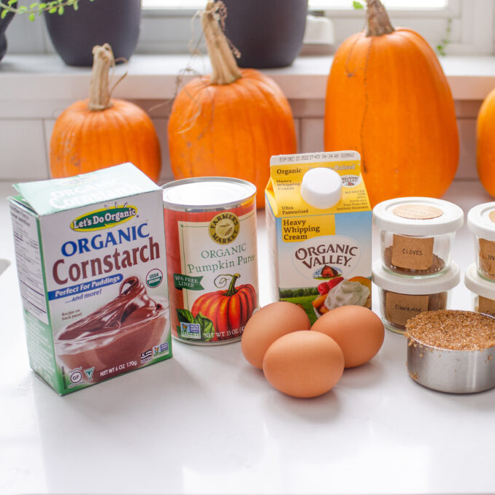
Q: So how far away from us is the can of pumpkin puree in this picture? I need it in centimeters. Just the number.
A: 82.2
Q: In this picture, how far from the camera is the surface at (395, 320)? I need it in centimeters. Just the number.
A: 87.2
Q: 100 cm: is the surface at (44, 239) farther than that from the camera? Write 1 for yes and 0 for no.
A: 0
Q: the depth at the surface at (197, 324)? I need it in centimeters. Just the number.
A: 84.1
